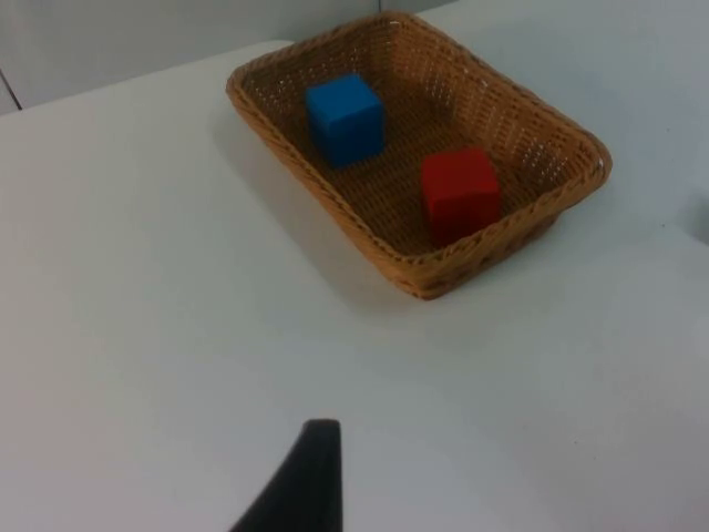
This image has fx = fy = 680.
**How wide does the blue cube near (346, 113) measure? I need it in inches. Round it.**
3 inches

**which one closer to camera, the red cube near (459, 182) or the basket near (447, 102)?**
The red cube

**distance camera the blue cube near (346, 113)
I need it in inches. Round it.**
22 inches

